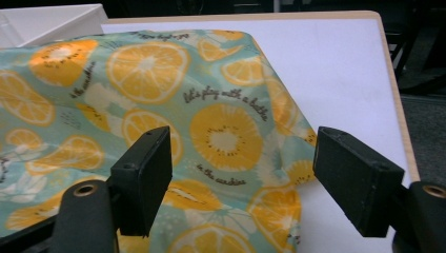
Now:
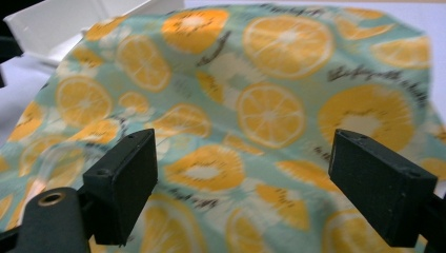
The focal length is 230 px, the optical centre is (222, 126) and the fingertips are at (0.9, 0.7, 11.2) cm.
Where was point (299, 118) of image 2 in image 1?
[176, 139]
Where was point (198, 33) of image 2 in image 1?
[65, 65]
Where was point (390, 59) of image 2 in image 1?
[234, 78]
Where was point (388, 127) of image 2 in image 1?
[244, 140]
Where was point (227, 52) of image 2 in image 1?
[95, 82]
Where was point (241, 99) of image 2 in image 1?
[124, 126]
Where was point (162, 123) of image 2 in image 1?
[50, 159]
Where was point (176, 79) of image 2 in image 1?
[60, 111]
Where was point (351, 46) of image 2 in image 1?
[206, 68]
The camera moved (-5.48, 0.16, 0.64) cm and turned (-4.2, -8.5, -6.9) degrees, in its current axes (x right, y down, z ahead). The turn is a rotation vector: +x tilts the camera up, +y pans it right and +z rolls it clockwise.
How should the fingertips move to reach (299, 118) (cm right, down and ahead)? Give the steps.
In image 1: (176, 139)
Lens distortion: small
With the camera's turn undone = (176, 139) rotated by (4.2, 8.5, 6.9) degrees = (210, 119)
Disparity in x = 210 - 299 = -89 px
Pixels from centre = 210 - 222 = -12 px
Depth = (focal length * move right - pixels from centre * move ahead) / disparity = (230 * (-5.48) - (-12) * 0.64) / (-89) = (-1260.4 - (-7.68)) / (-89) = -1252.72 / (-89) = 14.1 cm
Right of the camera = (x - centre x) * depth / focal length = (299 - 222) * 14.1 / 230 = 4.7 cm
Down from the camera = (y - centre y) * depth / focal length = (118 - 126) * 14.1 / 230 = -0.5 cm
Offset = (right, down, depth) - fingertips = (4.7, -0.5, 14.1) - (0.9, 0.7, 11.2) = (3.8, -1.2, 2.9) cm
Would closing now pinch that exact spot? no
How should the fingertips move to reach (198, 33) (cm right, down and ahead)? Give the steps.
In image 1: (65, 65)
Lens distortion: small
With the camera's turn undone = (65, 65) rotated by (4.2, 8.5, 6.9) degrees = (116, 37)
Disparity in x = 116 - 198 = -82 px
Pixels from centre = 116 - 222 = -106 px
Depth = (focal length * move right - pixels from centre * move ahead) / disparity = (230 * (-5.48) - (-106) * 0.64) / (-82) = (-1260.4 - (-67.84)) / (-82) = -1192.56 / (-82) = 14.5 cm
Right of the camera = (x - centre x) * depth / focal length = (198 - 222) * 14.5 / 230 = -1.5 cm
Down from the camera = (y - centre y) * depth / focal length = (33 - 126) * 14.5 / 230 = -5.9 cm
Offset = (right, down, depth) - fingertips = (-1.5, -5.9, 14.5) - (0.9, 0.7, 11.2) = (-2.4, -6.6, 3.3) cm
Would closing now pinch that exact spot? no
